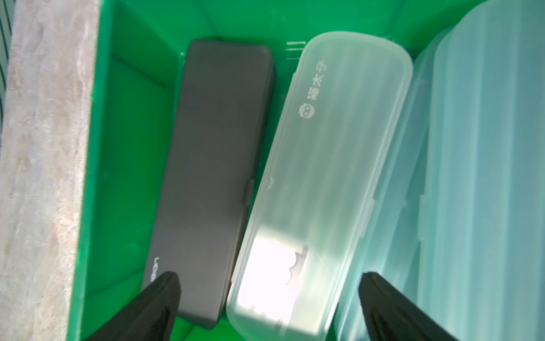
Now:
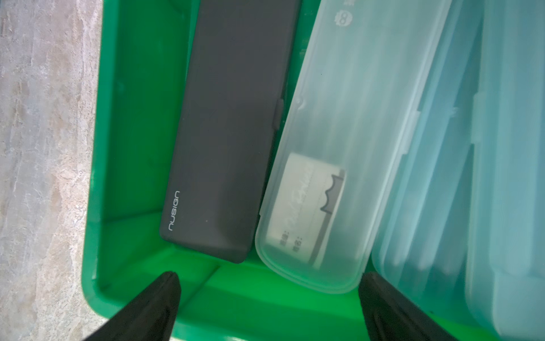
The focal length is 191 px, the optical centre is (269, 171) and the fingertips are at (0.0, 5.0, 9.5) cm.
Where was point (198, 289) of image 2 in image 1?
out of view
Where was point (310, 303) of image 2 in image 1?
out of view
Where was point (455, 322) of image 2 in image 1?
out of view
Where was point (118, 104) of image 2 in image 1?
[101, 189]
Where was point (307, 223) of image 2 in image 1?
[273, 296]
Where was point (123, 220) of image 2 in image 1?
[103, 290]
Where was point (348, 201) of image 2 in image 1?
[310, 276]
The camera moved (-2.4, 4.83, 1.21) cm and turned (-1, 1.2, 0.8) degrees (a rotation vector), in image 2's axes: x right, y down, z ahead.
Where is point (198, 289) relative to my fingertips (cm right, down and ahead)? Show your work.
In image 1: out of view, so can't triangulate
Estimated depth ≈ 11.9 cm
Right of the camera ≈ -4.4 cm
Down from the camera ≈ 6.8 cm
Offset = (right, down, depth) − fingertips = (-4.4, 6.8, 11.9) − (0.0, 5.0, 9.5) = (-4.4, 1.8, 2.4) cm
Would closing now pinch that exact spot? no
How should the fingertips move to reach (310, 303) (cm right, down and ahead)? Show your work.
In image 1: out of view, so can't triangulate
Estimated depth ≈ 11.6 cm
Right of the camera ≈ 2.5 cm
Down from the camera ≈ 7.5 cm
Offset = (right, down, depth) − fingertips = (2.5, 7.5, 11.6) − (0.0, 5.0, 9.5) = (2.5, 2.5, 2.1) cm
Would closing now pinch that exact spot? no
